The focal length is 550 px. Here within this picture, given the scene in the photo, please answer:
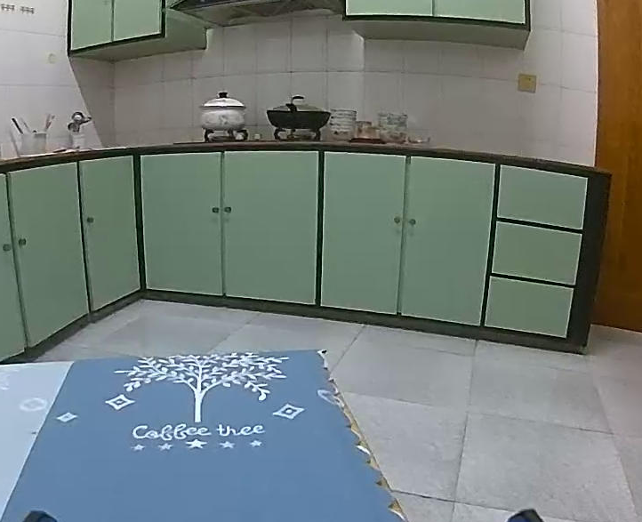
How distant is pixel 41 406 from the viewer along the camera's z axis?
21.50 inches

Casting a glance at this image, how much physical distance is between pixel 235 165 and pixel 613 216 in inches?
74.27

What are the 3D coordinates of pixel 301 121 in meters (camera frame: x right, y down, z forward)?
(-0.083, -0.670, 2.559)

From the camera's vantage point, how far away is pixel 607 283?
8.551ft

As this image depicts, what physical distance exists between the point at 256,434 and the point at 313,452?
2.55 inches

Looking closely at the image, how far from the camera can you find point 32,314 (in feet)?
6.43

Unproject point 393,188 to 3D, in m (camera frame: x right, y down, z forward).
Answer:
(0.303, -0.308, 2.288)

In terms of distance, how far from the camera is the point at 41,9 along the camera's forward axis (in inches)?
97.97

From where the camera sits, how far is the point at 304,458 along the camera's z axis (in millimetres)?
476

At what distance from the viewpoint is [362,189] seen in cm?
232.6

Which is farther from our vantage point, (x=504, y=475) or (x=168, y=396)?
(x=504, y=475)

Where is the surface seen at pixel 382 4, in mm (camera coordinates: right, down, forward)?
(281, -1148, 2239)

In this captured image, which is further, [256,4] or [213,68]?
[213,68]

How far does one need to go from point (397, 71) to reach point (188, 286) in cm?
153.1

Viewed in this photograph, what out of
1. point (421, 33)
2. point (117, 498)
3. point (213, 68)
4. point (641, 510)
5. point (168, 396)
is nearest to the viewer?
point (117, 498)

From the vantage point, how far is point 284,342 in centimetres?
219.1

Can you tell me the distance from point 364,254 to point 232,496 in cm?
199.5

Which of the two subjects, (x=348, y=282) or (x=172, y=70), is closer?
(x=348, y=282)

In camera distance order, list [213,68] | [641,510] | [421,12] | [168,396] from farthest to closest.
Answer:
1. [213,68]
2. [421,12]
3. [641,510]
4. [168,396]

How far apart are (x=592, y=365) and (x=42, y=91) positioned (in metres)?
2.98

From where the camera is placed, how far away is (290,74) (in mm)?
2863

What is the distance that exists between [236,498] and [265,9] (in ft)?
8.81

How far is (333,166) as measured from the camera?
2343mm
